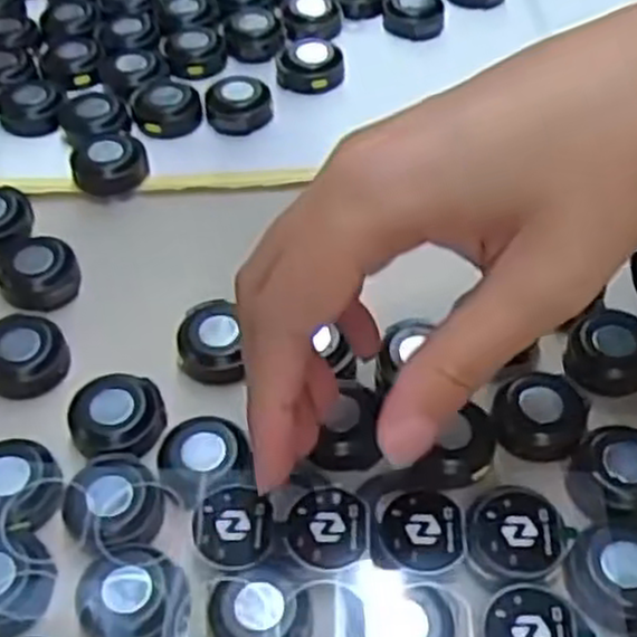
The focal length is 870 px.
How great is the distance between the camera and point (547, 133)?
0.638 feet

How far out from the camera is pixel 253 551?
0.806 feet

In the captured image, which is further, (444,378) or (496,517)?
(496,517)

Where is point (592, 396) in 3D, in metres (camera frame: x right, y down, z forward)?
(0.091, 0.026, 0.288)

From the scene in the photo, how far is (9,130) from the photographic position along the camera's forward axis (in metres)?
0.38

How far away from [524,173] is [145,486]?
144mm

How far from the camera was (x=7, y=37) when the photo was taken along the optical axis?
1.352ft

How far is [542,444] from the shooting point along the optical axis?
0.882ft

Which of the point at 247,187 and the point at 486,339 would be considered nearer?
the point at 486,339

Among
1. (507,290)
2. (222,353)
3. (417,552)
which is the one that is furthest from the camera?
(222,353)

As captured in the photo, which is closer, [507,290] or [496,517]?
[507,290]

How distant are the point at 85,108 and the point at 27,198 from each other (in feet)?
0.16

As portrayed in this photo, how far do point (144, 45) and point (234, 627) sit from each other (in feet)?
0.92

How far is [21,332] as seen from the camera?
0.30 meters

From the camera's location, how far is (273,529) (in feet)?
0.82

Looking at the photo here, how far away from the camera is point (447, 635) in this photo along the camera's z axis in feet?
0.76

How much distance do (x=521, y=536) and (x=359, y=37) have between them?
0.27 metres

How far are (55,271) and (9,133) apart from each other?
0.320 feet

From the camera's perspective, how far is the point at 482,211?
7.79 inches

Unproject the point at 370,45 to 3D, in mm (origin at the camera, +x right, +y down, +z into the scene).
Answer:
(25, -132, 423)

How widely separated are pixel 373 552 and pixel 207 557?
1.86 inches

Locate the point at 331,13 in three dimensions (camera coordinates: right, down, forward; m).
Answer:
(0.006, -0.148, 0.424)

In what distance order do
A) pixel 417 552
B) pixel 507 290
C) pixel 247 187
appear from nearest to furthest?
1. pixel 507 290
2. pixel 417 552
3. pixel 247 187
